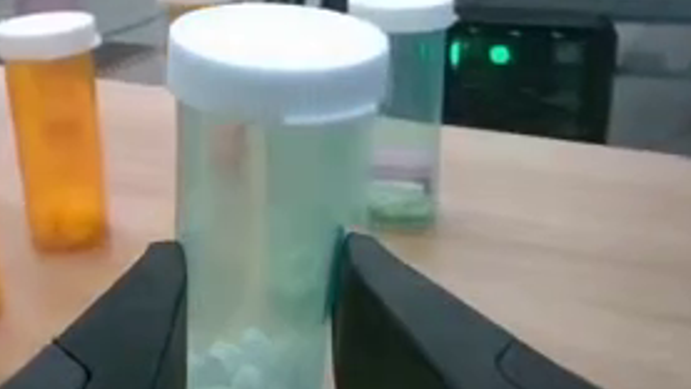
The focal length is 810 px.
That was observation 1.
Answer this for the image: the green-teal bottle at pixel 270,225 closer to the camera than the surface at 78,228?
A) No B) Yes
B
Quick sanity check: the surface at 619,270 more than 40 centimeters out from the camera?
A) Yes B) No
B
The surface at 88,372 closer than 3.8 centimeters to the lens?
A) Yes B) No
B
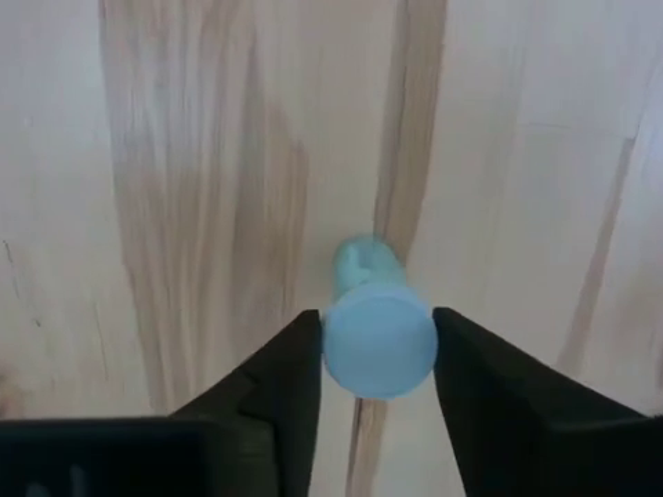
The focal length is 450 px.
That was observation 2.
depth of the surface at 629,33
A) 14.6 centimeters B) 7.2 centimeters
A
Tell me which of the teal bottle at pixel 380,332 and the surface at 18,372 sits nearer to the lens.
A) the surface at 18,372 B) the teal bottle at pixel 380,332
B
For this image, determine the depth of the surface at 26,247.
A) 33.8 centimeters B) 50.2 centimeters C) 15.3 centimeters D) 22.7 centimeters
C
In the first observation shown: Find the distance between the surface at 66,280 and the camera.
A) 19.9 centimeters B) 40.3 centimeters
A
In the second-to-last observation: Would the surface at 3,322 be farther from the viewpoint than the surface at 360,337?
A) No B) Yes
B
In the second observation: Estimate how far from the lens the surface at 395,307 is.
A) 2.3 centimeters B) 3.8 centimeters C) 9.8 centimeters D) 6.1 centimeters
C
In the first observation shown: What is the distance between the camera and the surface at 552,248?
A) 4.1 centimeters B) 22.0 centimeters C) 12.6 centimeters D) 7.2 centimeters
B
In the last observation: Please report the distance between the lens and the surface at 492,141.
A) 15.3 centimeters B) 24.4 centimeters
A
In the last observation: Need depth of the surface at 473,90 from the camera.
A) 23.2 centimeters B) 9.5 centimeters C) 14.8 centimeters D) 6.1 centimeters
C
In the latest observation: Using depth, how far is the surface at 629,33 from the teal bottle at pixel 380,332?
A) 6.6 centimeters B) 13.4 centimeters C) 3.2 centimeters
B
